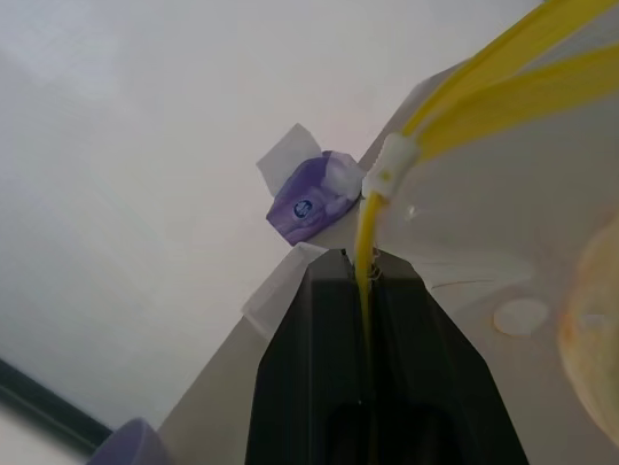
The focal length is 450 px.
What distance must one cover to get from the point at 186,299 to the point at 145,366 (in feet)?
0.45

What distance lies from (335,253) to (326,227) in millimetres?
554

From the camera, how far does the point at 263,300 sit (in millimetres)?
519

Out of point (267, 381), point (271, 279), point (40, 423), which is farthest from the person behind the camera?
point (40, 423)

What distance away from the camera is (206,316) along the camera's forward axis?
0.84 meters

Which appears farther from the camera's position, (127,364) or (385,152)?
(127,364)

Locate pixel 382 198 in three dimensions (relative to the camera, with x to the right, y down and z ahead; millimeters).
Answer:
(13, -6, 82)

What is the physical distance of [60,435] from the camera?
28.59 inches

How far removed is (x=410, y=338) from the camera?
0.215 ft

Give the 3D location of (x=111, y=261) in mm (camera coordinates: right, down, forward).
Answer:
(-343, 50, 783)

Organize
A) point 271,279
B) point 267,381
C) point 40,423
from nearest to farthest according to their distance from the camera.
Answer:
point 267,381
point 271,279
point 40,423

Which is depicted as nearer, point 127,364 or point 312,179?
point 312,179

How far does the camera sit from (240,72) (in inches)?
32.20

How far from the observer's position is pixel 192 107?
0.79m

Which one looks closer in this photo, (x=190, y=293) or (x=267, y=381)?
(x=267, y=381)

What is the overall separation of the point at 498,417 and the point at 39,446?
85.7 cm

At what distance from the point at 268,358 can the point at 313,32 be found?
35.19 inches

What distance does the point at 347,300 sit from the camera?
0.232 ft

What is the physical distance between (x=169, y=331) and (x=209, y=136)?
0.36m

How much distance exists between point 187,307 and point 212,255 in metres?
0.10

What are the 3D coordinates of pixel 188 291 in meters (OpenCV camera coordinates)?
(-0.222, 0.107, 0.832)

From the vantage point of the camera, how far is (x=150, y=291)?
0.81 metres

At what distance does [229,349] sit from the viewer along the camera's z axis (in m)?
0.58
